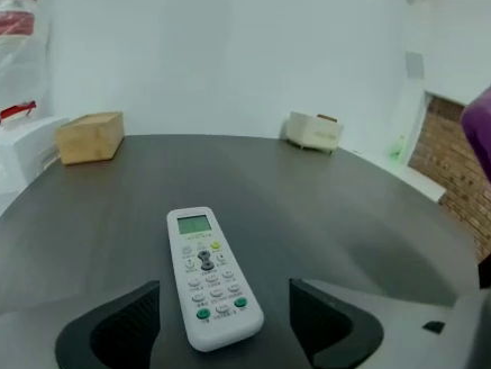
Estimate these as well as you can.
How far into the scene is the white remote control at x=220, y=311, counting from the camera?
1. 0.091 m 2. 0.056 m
1
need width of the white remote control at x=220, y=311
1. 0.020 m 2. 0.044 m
2
